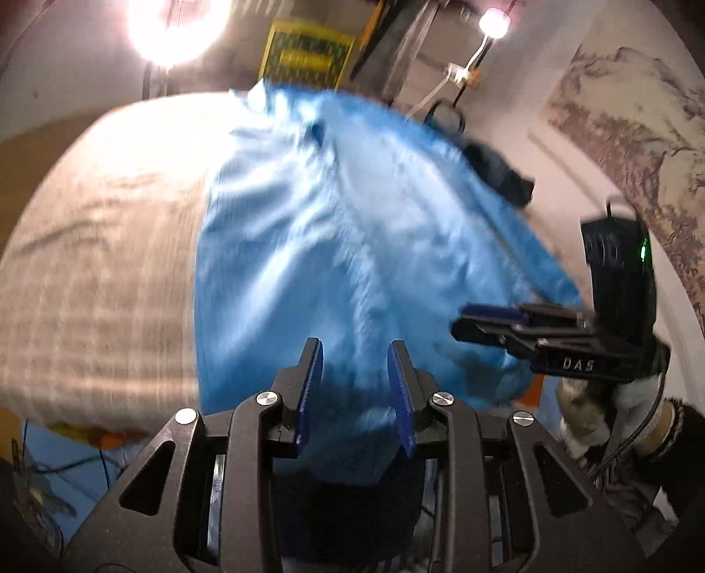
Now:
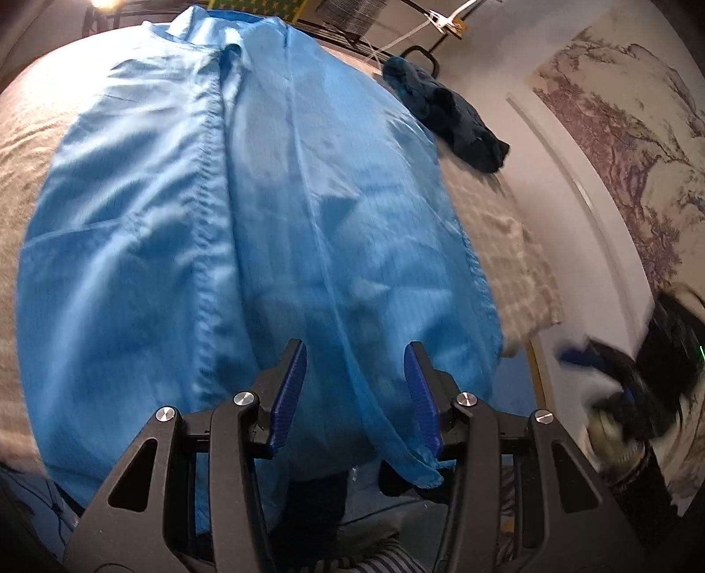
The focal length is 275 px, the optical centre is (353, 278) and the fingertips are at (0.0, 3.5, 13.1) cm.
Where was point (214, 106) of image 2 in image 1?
[325, 165]
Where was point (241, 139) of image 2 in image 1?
[350, 189]
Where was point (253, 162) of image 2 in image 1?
[362, 204]
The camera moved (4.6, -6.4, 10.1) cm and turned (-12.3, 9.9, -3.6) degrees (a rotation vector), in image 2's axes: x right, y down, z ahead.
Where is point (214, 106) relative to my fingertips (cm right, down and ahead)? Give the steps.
In image 1: (325, 165)
Lens distortion: too large to triangulate
Estimated depth ≈ 18.6 cm
Right of the camera ≈ -12.5 cm
Down from the camera ≈ -15.5 cm
From the fingertips = (right, down, depth) − fingertips = (-12.5, -15.5, 18.6) − (0.0, 3.5, 13.1) = (-12.5, -19.0, 5.5) cm
Between the fingers? no
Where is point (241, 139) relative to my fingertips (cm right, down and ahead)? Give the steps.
In image 1: (350, 189)
Lens distortion: too large to triangulate
Estimated depth ≈ 19.6 cm
Right of the camera ≈ -9.5 cm
Down from the camera ≈ -11.7 cm
From the fingertips = (right, down, depth) − fingertips = (-9.5, -11.7, 19.6) − (0.0, 3.5, 13.1) = (-9.5, -15.2, 6.5) cm
Between the fingers? no
